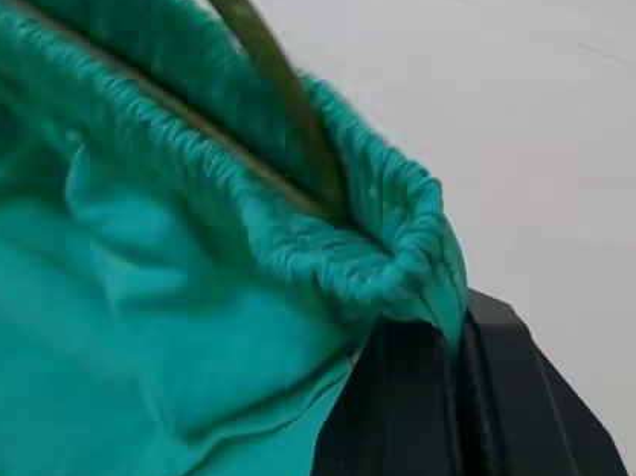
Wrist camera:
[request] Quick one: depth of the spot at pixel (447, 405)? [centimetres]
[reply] 6.4 cm or so.
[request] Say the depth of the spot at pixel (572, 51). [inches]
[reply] That's 11.2 in.
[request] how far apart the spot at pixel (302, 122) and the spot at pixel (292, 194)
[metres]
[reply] The distance is about 0.010 m.
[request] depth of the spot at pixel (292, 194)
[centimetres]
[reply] Somewhere near 8.7 cm.
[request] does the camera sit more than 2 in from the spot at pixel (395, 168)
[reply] Yes.
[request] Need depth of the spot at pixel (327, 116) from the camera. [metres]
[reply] It's roughly 0.084 m from the lens.
